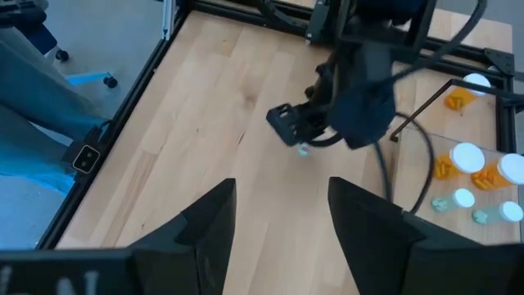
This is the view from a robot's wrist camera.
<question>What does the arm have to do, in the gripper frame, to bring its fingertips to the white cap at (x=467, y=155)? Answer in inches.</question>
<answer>right: 11.6 in, down: 3.7 in and forward: 10.2 in</answer>
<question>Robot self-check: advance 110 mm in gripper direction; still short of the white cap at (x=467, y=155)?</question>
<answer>yes</answer>
